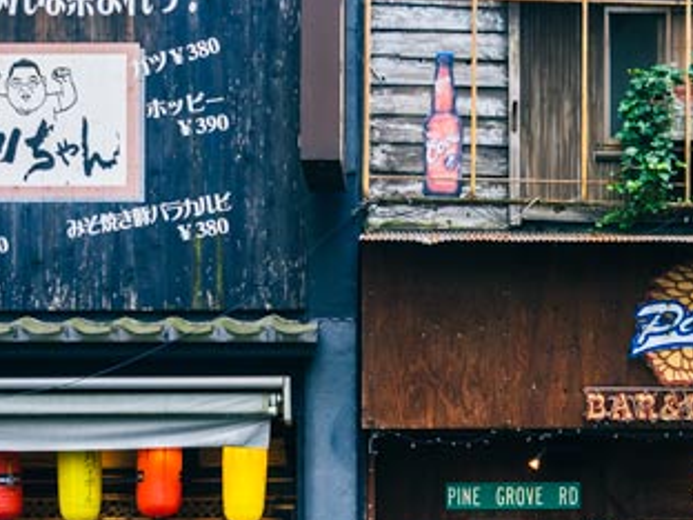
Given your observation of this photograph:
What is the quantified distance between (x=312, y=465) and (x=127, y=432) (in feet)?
4.79

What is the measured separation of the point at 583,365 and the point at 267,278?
2.49 m

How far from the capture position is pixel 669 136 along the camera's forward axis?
12585mm

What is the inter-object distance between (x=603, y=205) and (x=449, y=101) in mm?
1432

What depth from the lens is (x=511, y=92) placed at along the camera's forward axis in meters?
13.0

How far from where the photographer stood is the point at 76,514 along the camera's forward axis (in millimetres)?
12377

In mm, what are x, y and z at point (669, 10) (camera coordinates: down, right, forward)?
(-1992, 2583, 13347)

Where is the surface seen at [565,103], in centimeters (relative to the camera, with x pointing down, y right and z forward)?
(-124, 174, 1322)

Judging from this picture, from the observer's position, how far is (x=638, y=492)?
1295cm

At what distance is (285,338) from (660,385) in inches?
113

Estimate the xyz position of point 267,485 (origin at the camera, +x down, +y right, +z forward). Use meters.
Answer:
(1.79, -0.63, 13.08)

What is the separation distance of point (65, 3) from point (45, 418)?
3.25 meters

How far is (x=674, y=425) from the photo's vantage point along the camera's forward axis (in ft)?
40.8

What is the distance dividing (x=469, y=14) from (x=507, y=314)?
242 centimetres

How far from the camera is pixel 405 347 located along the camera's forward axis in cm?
1252

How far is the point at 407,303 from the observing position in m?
12.6

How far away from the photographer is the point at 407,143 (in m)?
12.9

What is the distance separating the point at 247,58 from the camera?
12.9 m
